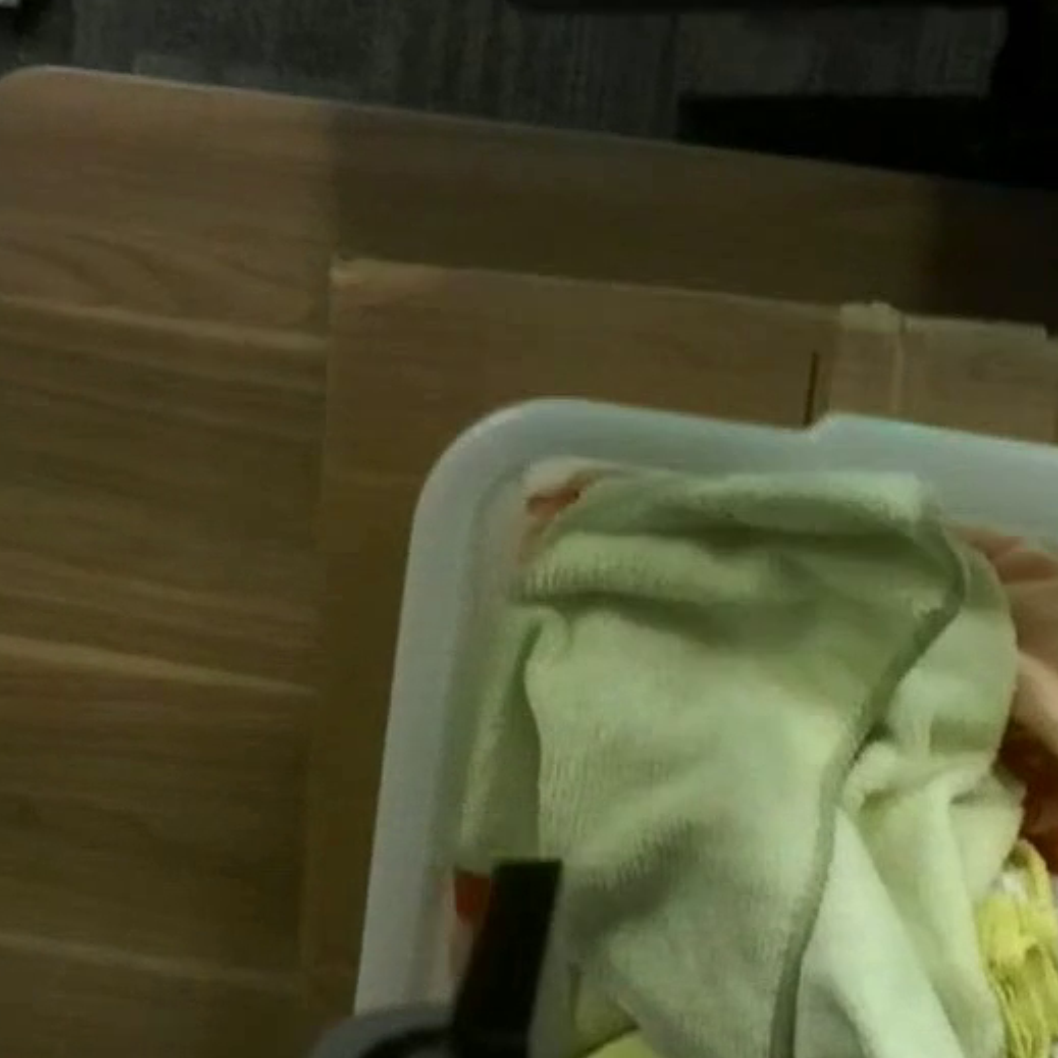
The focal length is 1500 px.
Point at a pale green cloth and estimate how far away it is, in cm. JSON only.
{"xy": [743, 702], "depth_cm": 37.9}
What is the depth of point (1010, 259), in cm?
68.1
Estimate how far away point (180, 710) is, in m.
0.759
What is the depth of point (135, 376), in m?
0.724
